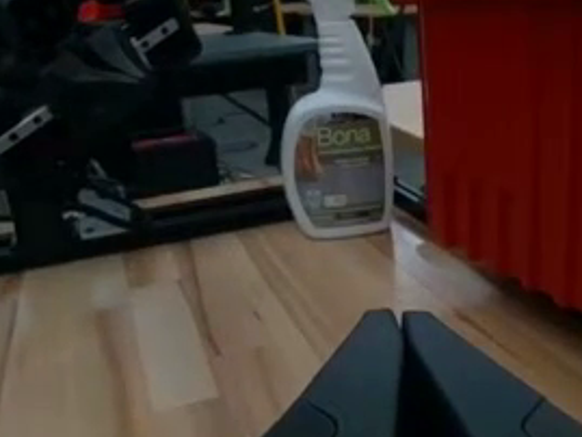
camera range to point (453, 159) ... 49.9 cm
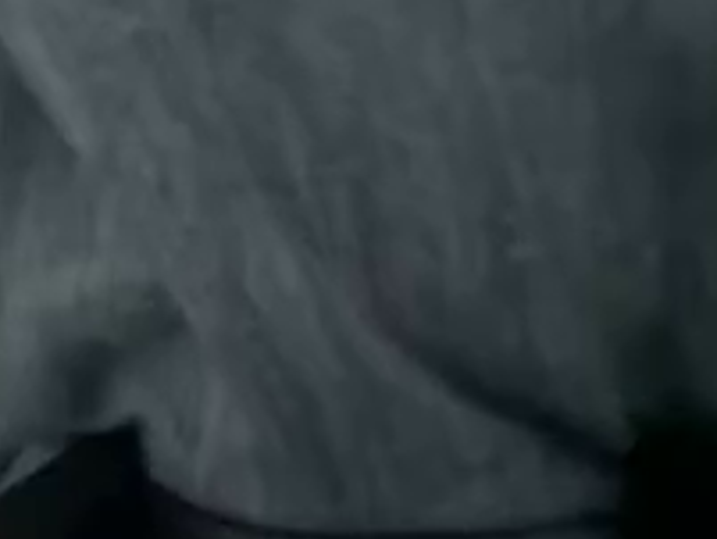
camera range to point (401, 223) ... 9.4 cm
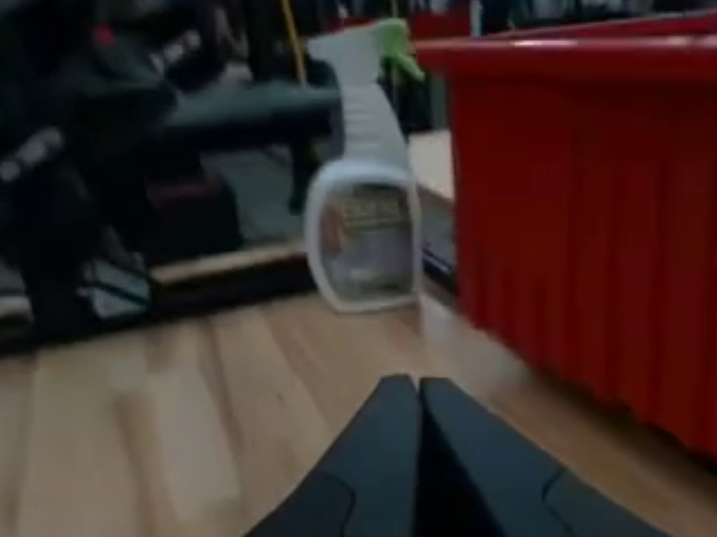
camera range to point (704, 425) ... 37.3 cm
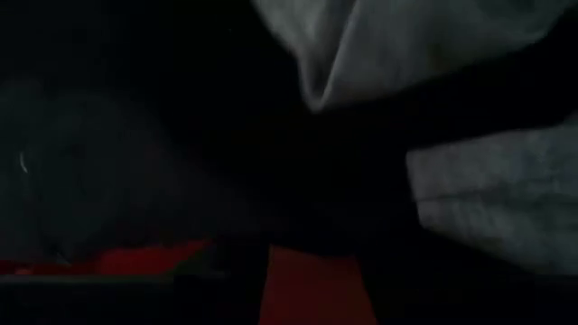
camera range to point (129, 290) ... 3.5 cm
